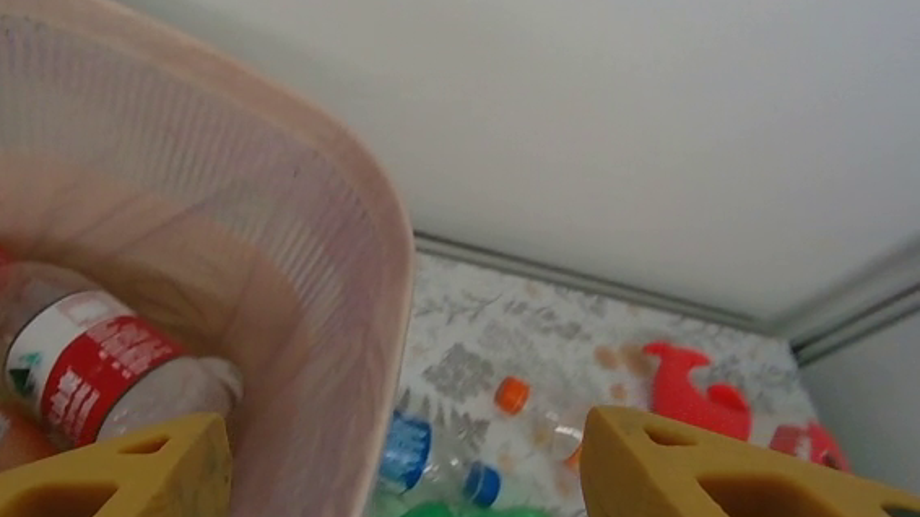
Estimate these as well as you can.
**For the red-labelled bottle seen at (95, 369) and the blue-capped bottle seen at (426, 467) to be equally far from the camera by moving only the red-labelled bottle seen at (95, 369), should the red-labelled bottle seen at (95, 369) go away from the camera or toward the camera?**
Away from the camera

**If this image were mirrored top-to-bottom, would the blue-capped bottle seen at (426, 467) then be to the left or right of the red-labelled bottle seen at (95, 369)?**
Right

**If a portrait-mode effect kept the foreground crisp and blurred the background, which of the red-labelled bottle seen at (95, 369) or the blue-capped bottle seen at (426, 467) would end up blurrier?**
The blue-capped bottle

**In the camera view, does sliding the red-labelled bottle seen at (95, 369) away from the blue-capped bottle seen at (426, 467) mean moving it left or right?**
Left

